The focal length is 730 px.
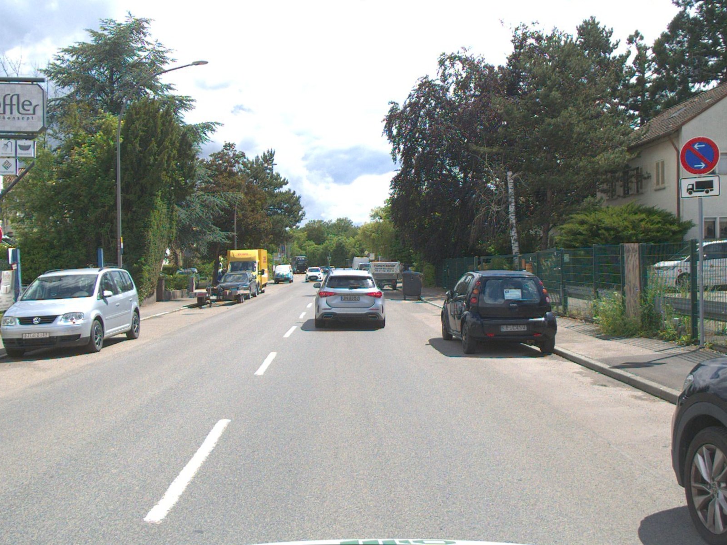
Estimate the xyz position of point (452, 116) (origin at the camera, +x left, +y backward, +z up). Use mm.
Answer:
(-5532, -45416, 9212)

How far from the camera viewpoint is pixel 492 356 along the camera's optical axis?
12.7m

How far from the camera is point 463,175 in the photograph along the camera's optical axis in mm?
43985

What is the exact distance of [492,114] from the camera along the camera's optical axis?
1601 inches

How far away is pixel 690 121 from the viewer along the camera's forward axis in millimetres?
32770

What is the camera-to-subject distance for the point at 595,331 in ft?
50.9

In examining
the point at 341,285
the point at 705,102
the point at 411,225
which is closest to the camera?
the point at 341,285

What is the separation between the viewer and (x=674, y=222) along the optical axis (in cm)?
3192

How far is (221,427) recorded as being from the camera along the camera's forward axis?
703 centimetres

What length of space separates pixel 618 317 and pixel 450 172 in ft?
96.8

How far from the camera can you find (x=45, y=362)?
1322 centimetres

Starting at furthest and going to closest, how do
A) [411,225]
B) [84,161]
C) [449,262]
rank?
[411,225]
[449,262]
[84,161]

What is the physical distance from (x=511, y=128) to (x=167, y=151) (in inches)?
743

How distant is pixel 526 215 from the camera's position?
133ft

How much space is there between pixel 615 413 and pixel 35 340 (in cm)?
1067

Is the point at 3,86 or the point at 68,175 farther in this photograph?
the point at 68,175

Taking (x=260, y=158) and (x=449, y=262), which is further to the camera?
(x=260, y=158)

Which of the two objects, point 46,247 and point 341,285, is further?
point 46,247

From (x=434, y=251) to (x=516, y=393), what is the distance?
34.3 metres

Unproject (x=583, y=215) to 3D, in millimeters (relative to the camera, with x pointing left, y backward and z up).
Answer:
(-9721, -32455, 2379)

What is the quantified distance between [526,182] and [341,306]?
853 inches

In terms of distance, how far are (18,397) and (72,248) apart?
24404 millimetres

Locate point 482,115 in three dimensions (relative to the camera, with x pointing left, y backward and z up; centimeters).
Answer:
(-669, -4114, 843)
